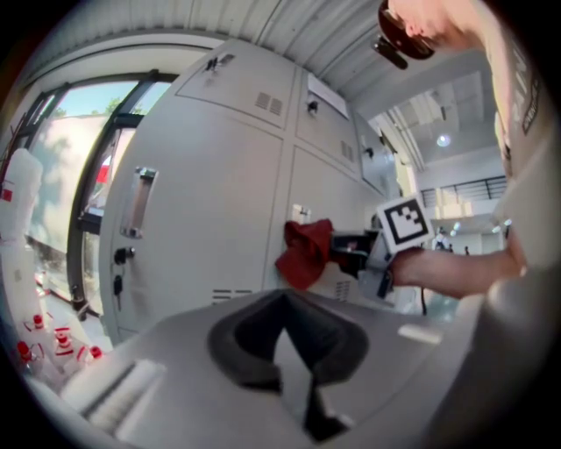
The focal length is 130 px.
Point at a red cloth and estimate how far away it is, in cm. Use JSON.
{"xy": [302, 262], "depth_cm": 22.7}
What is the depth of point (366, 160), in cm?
46.4
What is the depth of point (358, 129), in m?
0.471
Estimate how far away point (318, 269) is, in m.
0.222
